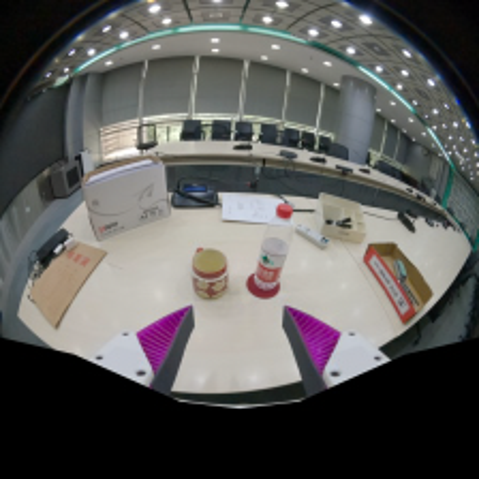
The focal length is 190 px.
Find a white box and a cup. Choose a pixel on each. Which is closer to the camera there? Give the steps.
White box: pixel (127, 195), depth ≈ 54.0 cm
Cup: pixel (210, 268), depth ≈ 39.3 cm
Depths: 39.3 < 54.0
Answer: cup
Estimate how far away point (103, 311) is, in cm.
34.7
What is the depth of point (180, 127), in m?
4.075
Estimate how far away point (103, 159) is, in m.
3.730
